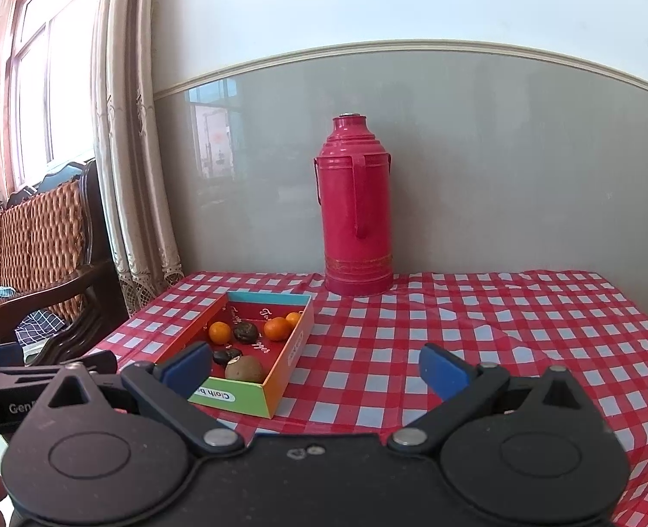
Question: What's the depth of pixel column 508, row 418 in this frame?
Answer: Estimated at 5.7 cm.

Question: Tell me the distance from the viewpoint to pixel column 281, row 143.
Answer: Maybe 73.7 cm.

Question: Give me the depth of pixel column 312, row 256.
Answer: Estimated at 81.2 cm.

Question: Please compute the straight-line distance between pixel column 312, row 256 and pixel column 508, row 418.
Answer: They're about 76.0 cm apart.

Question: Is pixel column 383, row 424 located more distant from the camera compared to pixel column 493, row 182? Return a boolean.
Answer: false

